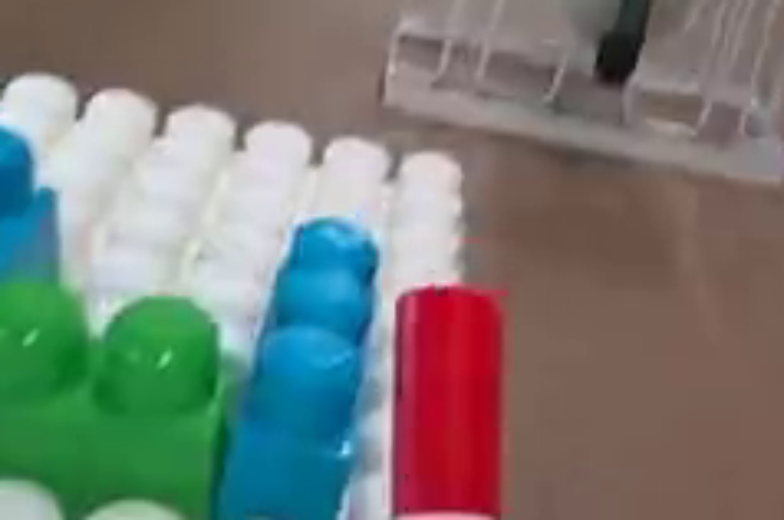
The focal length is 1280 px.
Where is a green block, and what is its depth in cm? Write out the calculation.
Location: (87, 416)
Edge pixels: (75, 518), (97, 336)
Apparent size = √((97 - 75)² + (518 - 336)²) = 183 px
Real size ≈ 4.6 cm
Depth = focal length × real size / apparent size = 1280 × 4.6 / 183 = 32.2 cm
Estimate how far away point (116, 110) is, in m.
0.503
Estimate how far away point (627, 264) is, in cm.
58.2
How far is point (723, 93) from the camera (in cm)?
79.7
